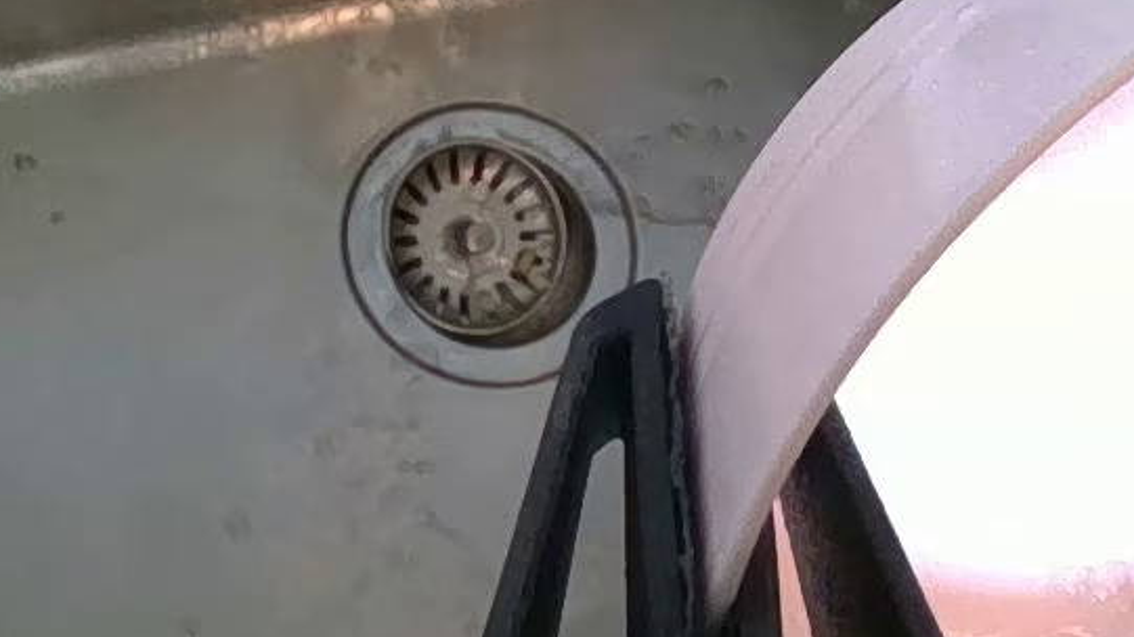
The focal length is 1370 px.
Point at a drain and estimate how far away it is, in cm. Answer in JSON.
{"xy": [485, 216], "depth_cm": 54.9}
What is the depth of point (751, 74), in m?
0.588
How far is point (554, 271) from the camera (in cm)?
55.1
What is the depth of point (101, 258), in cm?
50.9
